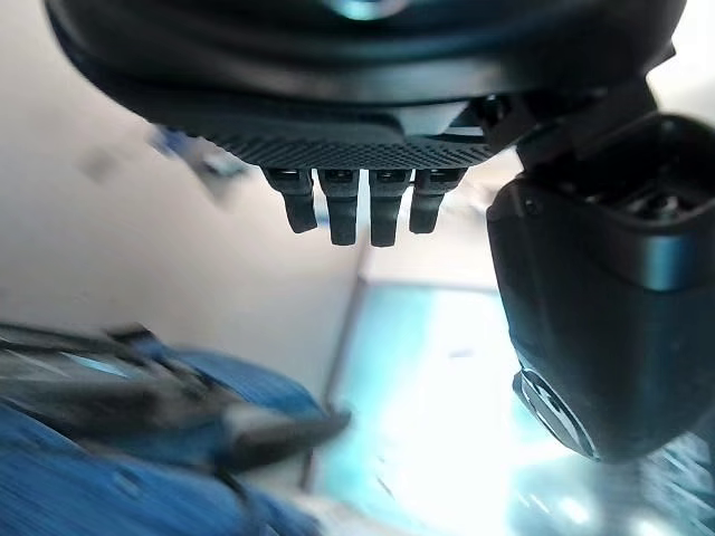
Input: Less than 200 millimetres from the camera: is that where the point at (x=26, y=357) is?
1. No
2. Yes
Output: 1
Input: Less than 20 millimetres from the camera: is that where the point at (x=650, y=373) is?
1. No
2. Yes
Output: 1
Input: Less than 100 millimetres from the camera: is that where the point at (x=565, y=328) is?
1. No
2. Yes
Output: 2
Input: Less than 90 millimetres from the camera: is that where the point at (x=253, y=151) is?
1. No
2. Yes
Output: 2
